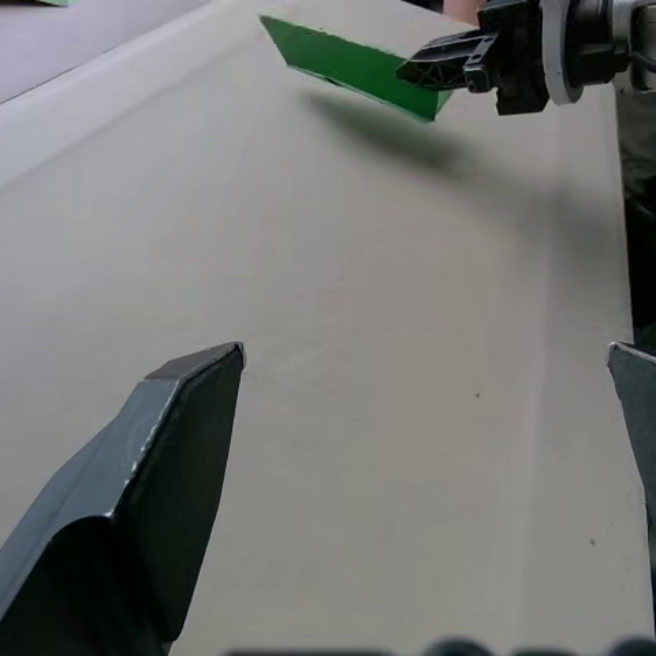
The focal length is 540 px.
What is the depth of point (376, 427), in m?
0.22
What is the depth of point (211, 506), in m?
0.08
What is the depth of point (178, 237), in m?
0.28
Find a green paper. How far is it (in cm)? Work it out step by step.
Position in the image: (356, 67)
Edges: (343, 85), (359, 44)
Apparent size = sqrt((359 - 343)^2 + (85 - 44)^2) = 44 px
Physical size: about 3.0 cm
Depth = focal length * physical size / apparent size = 540 * 3.0 / 44 = 36.8 cm
